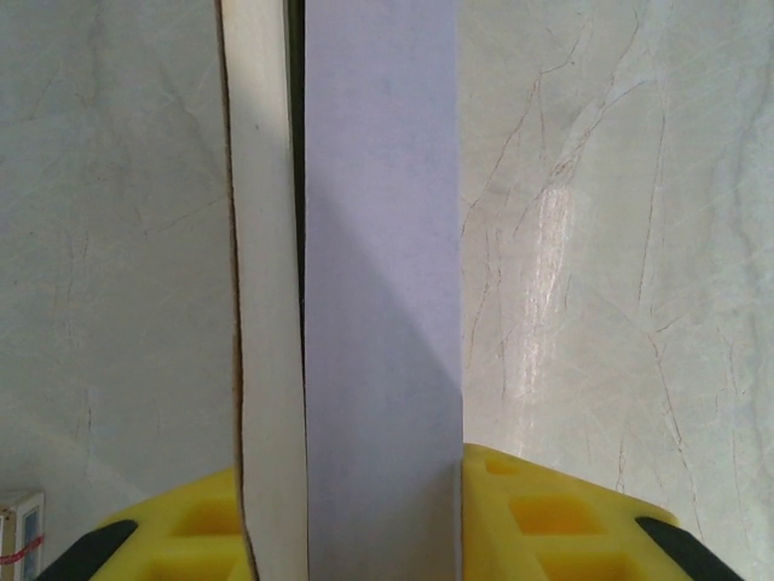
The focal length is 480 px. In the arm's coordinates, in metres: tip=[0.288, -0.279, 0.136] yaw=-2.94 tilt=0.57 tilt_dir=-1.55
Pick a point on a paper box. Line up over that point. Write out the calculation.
Paper box: pixel (380, 243)
Going straight down, the gripper lands at: (384, 471)
Error right in the image ≈ -0.003 m
Error up in the image ≈ 0.041 m
Image right, in the arm's axes = (cos(yaw), sin(yaw)) = (cos(-2.94), sin(-2.94)) = (-0.980, -0.200)
Image up, in the arm's axes = (-sin(yaw), cos(yaw)) = (0.200, -0.980)
Move = error right × image right + error up × image up = -0.003 × (-0.980, -0.200) + 0.041 × (0.200, -0.980) = (0.011, -0.040) m
New position = tip + move = (0.288, -0.279) + (0.011, -0.040) = (0.299, -0.319) m
Distance to move = √(0.011² + (-0.040)²) = 0.041 m
Lined up before moving (within 0.02 m)? 0.041 ≥ 0.02, so no
